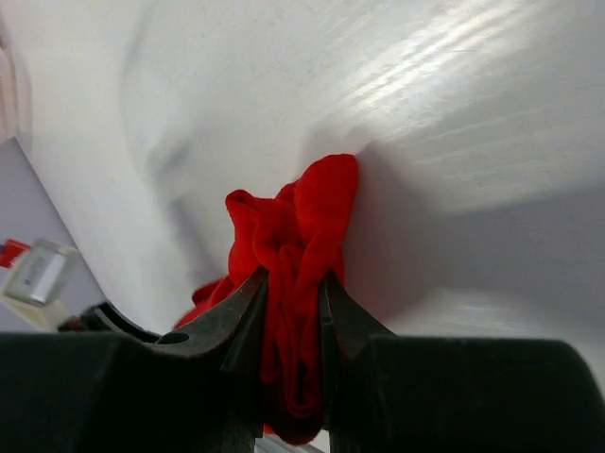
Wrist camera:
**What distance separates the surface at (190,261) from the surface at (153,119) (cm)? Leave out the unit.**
12.5

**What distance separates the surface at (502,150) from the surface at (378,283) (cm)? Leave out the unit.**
7.9

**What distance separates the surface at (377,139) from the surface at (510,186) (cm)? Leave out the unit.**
4.7

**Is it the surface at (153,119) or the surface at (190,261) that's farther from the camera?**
surface at (190,261)

